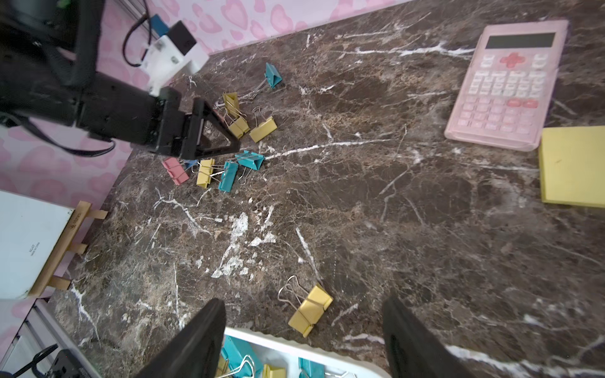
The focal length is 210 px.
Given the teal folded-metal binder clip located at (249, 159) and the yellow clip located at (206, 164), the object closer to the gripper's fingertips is the teal folded-metal binder clip.
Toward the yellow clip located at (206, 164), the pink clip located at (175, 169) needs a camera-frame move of 7.0 centimetres to the right, 0.8 centimetres up and 1.4 centimetres back.
